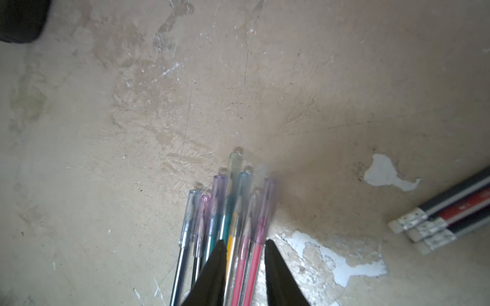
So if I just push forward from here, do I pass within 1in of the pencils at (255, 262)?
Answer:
no
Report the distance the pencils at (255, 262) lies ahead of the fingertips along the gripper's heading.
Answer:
2.1cm
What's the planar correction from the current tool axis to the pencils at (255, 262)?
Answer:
0.8cm to the right, 4.3cm down
